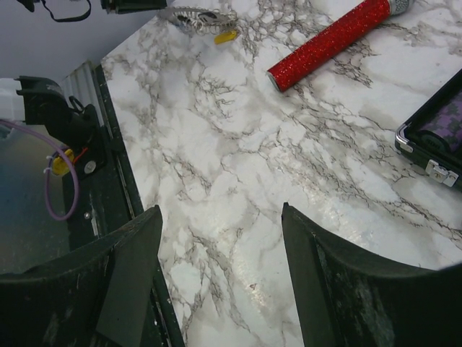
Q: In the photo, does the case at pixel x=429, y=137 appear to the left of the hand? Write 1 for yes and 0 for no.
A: 0
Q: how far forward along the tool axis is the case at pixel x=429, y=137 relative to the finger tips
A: 13.2 cm
